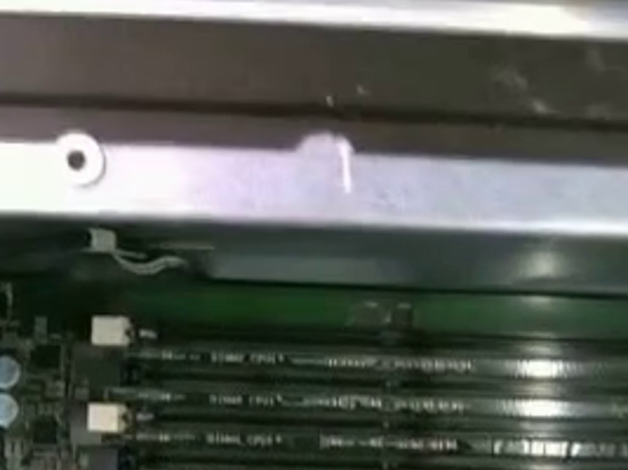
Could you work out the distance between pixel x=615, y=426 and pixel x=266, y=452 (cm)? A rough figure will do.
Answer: Around 9 cm
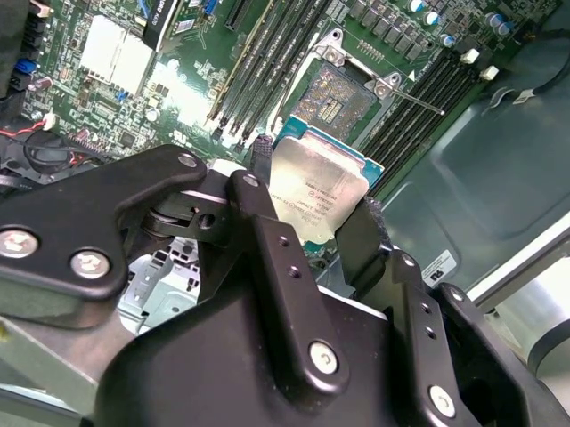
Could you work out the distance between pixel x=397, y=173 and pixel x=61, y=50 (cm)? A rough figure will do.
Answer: Around 29 cm
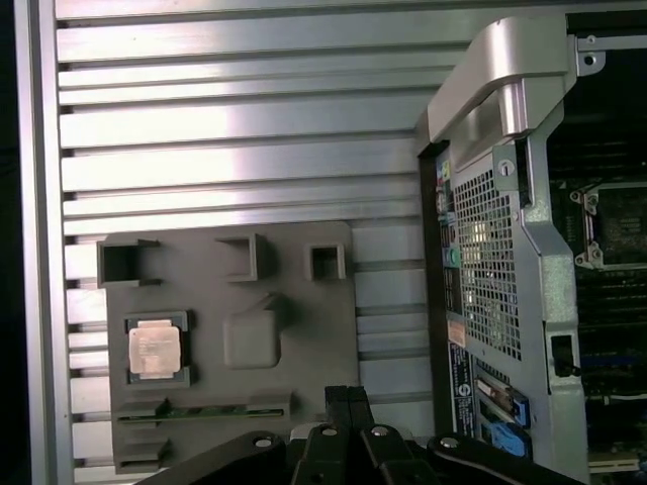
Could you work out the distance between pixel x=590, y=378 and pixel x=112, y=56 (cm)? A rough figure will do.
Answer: Around 49 cm
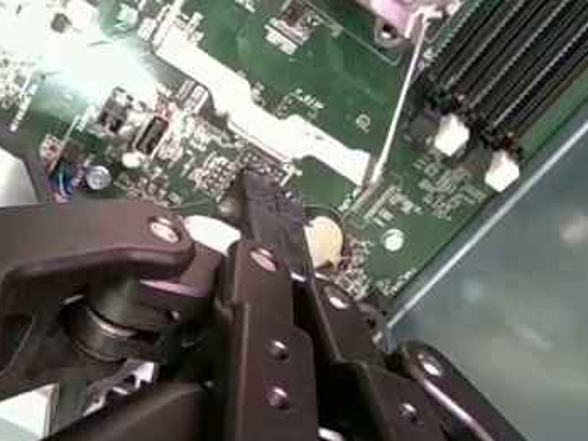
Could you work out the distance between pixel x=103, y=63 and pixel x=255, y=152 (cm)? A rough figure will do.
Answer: Around 5 cm
